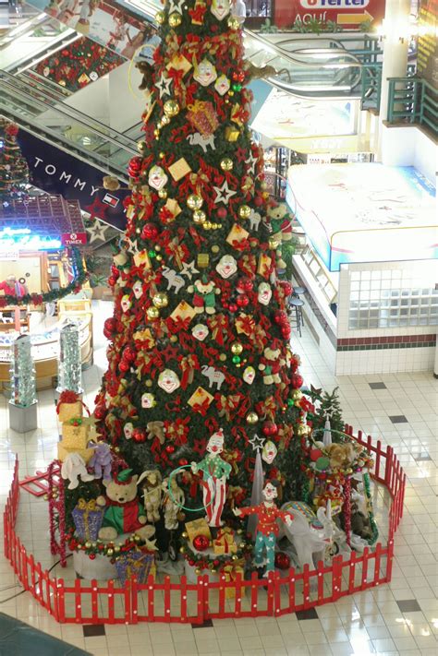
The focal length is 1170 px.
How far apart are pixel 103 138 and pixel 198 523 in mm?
8565

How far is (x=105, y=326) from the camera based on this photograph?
12.0 m

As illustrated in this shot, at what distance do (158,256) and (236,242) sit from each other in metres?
0.76

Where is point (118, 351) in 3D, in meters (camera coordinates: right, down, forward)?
(-1.02, 0.23, 11.91)

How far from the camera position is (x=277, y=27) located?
77.8 ft

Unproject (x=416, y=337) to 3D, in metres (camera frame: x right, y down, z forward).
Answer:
(2.83, 0.13, 16.83)

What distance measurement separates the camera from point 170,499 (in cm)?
1155

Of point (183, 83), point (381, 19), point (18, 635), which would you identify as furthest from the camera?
point (381, 19)

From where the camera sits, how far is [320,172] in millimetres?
18359

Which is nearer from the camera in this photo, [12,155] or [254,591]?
[254,591]

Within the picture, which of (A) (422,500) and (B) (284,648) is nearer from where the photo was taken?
(B) (284,648)

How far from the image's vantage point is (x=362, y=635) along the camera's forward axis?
11062mm

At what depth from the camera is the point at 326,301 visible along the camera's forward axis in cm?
1761

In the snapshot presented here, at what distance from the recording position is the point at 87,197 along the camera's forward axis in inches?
709

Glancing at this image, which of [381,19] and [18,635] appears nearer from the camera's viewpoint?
[18,635]

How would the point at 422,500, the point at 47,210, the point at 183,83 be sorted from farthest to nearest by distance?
the point at 47,210, the point at 422,500, the point at 183,83

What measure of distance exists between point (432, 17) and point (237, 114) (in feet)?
29.1

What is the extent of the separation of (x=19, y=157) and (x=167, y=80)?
22.2 feet

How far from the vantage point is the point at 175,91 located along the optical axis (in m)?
10.7

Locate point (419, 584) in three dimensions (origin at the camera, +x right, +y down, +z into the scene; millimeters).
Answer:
(2023, 2597, 11844)

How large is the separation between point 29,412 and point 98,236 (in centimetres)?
658

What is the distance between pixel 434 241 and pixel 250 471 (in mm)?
5758

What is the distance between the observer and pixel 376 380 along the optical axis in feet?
54.7
